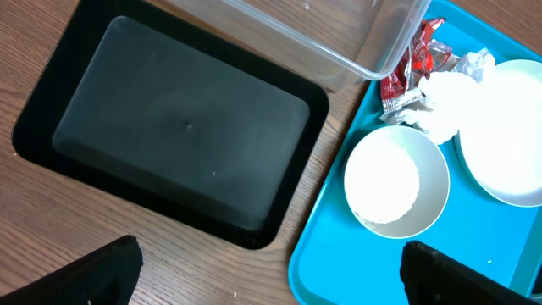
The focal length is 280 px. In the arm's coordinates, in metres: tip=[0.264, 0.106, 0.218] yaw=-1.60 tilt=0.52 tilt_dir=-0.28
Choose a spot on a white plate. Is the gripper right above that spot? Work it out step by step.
White plate: pixel (500, 136)
Where the gripper would land: (243, 191)
Error right in the picture ≈ 0.335 m
Error up in the picture ≈ 0.072 m
Picture right, in the arm's axes = (cos(yaw), sin(yaw)) = (cos(-1.60), sin(-1.60)) = (-0.029, -1.000)
Picture up, in the arm's axes = (-sin(yaw), cos(yaw)) = (1.000, -0.029)
Move = error right · picture right + error up · picture up = 0.335 · (-0.029, -1.000) + 0.072 · (1.000, -0.029) = (0.062, -0.337) m
Target = tip + move = (0.264, 0.106) + (0.062, -0.337) = (0.326, -0.231) m
Length of the move = √(0.062² + (-0.337)²) = 0.343 m
Lined up (within 0.02 m)? 0.343 ≥ 0.02, so no
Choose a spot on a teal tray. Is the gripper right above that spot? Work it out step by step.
Teal tray: pixel (484, 232)
Where the gripper would land: (243, 191)
Error right in the picture ≈ 0.312 m
Error up in the picture ≈ -0.054 m
Picture right, in the arm's axes = (cos(yaw), sin(yaw)) = (cos(-1.60), sin(-1.60)) = (-0.029, -1.000)
Picture up, in the arm's axes = (-sin(yaw), cos(yaw)) = (1.000, -0.029)
Move = error right · picture right + error up · picture up = 0.312 · (-0.029, -1.000) + (-0.054) · (1.000, -0.029) = (-0.063, -0.310) m
Target = tip + move = (0.264, 0.106) + (-0.063, -0.310) = (0.201, -0.204) m
Length of the move = √((-0.063)² + (-0.310)²) = 0.316 m
Lined up (within 0.02 m)? 0.316 ≥ 0.02, so no
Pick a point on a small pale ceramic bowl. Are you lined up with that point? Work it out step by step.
Small pale ceramic bowl: pixel (420, 217)
Where the gripper would land: (243, 191)
Error right in the picture ≈ 0.198 m
Error up in the picture ≈ -0.026 m
Picture right, in the arm's axes = (cos(yaw), sin(yaw)) = (cos(-1.60), sin(-1.60)) = (-0.029, -1.000)
Picture up, in the arm's axes = (-sin(yaw), cos(yaw)) = (1.000, -0.029)
Move = error right · picture right + error up · picture up = 0.198 · (-0.029, -1.000) + (-0.026) · (1.000, -0.029) = (-0.032, -0.197) m
Target = tip + move = (0.264, 0.106) + (-0.032, -0.197) = (0.232, -0.091) m
Length of the move = √((-0.032)² + (-0.197)²) = 0.200 m
Lined up (within 0.02 m)? 0.200 ≥ 0.02, so no
